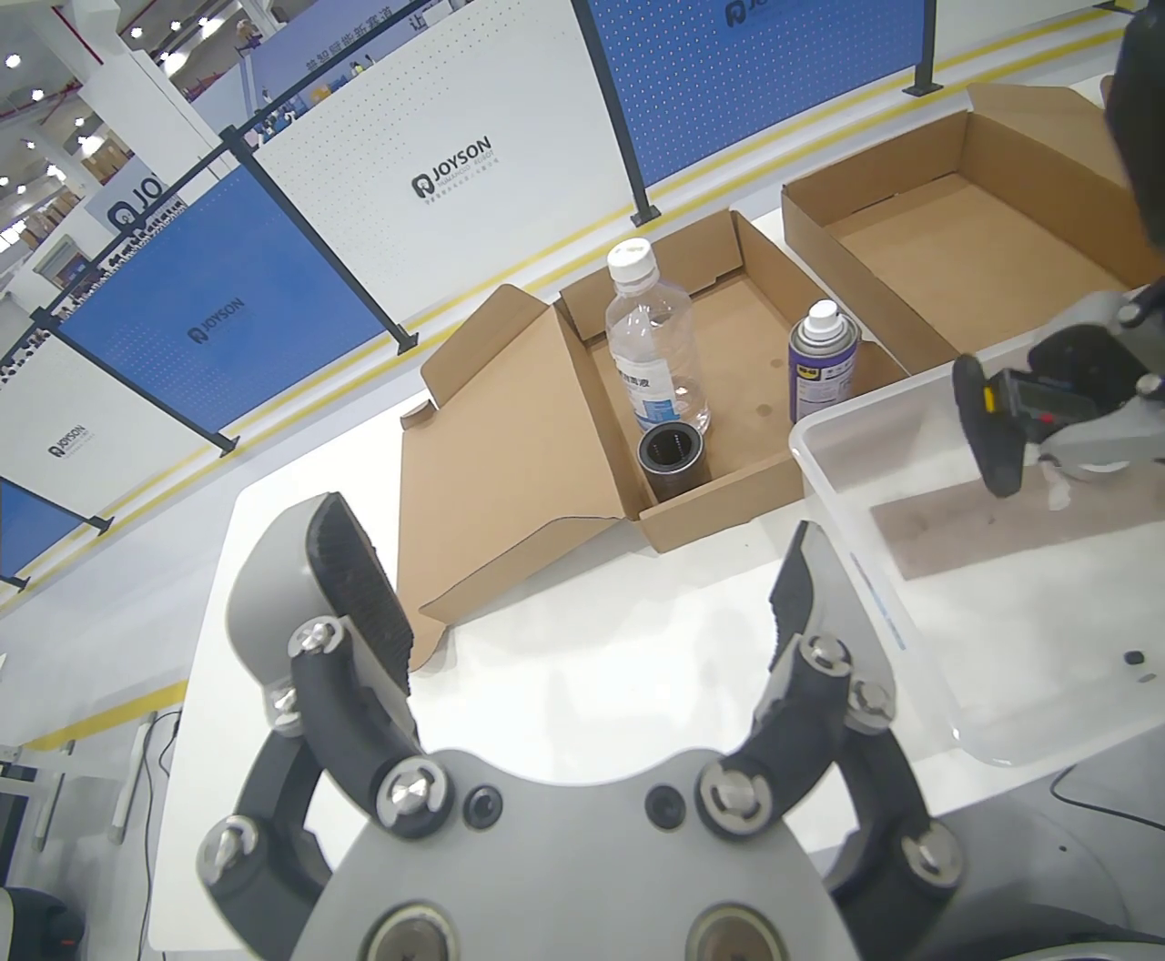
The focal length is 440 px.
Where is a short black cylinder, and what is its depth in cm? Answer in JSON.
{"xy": [673, 459], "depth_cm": 35.0}
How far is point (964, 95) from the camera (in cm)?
169.6
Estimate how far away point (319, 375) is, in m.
2.724
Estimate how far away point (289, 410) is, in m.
2.776
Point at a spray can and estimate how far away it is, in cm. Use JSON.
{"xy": [823, 359], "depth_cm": 29.2}
